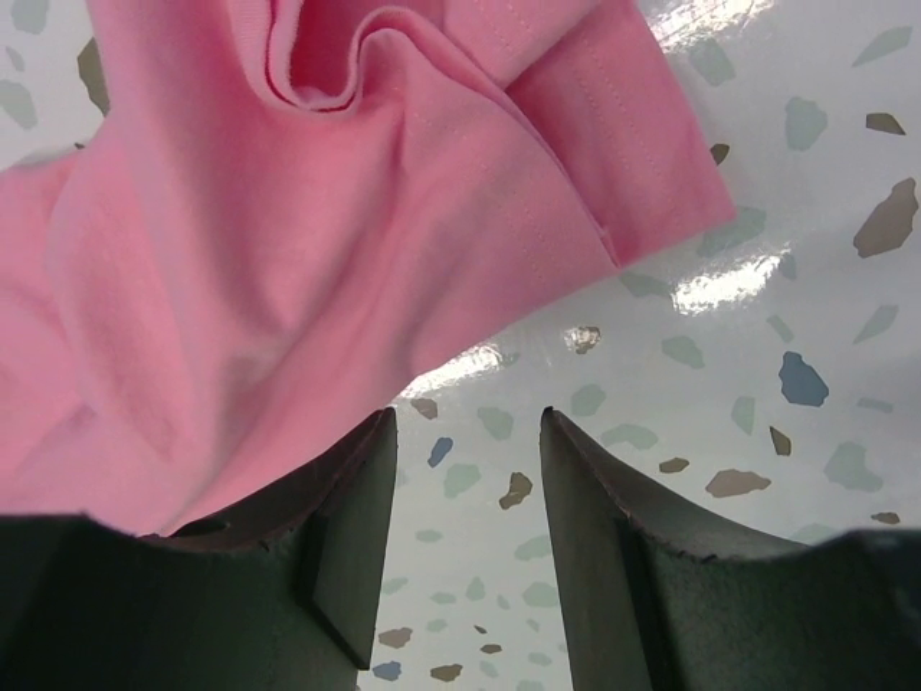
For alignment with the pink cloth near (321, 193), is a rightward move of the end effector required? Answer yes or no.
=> no
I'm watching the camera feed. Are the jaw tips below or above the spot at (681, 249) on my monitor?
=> below
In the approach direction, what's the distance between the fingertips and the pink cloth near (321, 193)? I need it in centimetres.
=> 6.2
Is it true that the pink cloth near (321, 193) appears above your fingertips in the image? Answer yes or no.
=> yes
